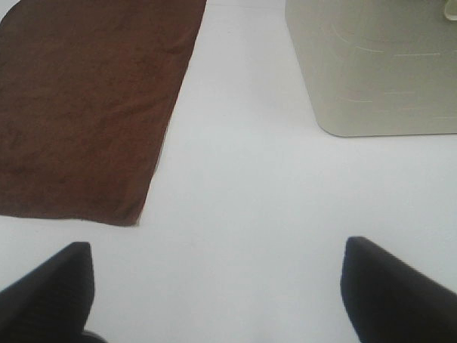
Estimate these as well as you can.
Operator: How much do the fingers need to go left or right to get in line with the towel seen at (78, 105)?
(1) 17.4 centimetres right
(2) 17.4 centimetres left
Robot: (2) 17.4 centimetres left
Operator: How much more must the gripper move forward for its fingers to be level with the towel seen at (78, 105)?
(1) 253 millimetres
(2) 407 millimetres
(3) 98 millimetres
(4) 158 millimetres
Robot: (2) 407 millimetres
